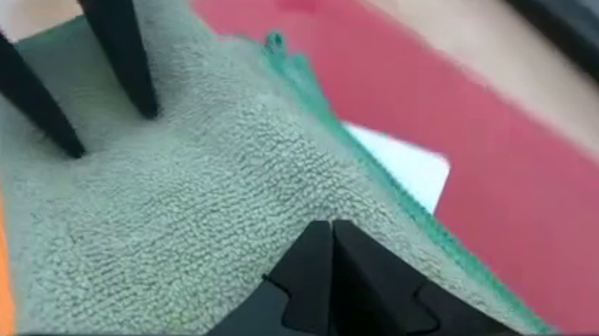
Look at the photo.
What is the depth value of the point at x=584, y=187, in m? about 0.198 meters
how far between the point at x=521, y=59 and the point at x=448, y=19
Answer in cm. about 5.4 centimeters
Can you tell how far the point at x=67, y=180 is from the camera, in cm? about 12.2 centimeters
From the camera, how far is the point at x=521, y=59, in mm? about 258 millimeters
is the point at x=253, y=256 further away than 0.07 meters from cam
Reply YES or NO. YES
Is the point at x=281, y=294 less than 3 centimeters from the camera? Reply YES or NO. NO
